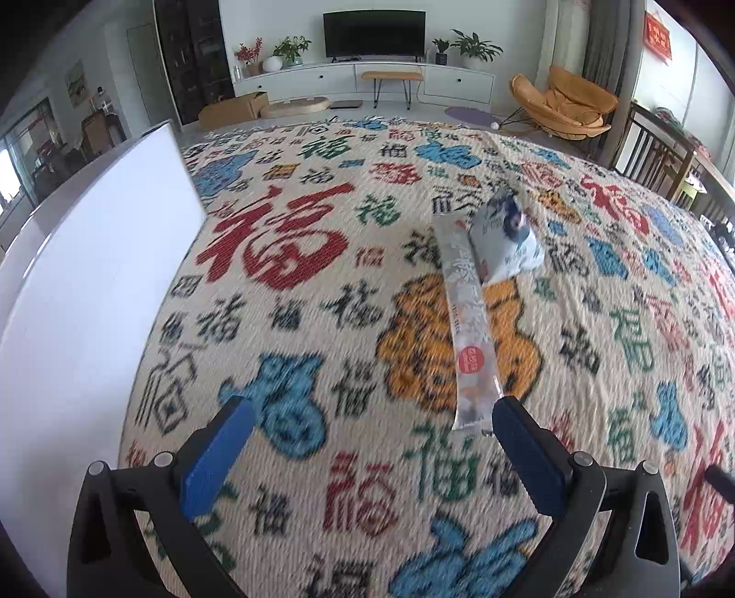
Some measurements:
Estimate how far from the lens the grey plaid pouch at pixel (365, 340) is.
not in this picture
At which pixel can you see the woven cloth, and how far away, in inches?
(321, 322), 6.0 inches
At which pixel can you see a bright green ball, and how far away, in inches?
no bright green ball in view
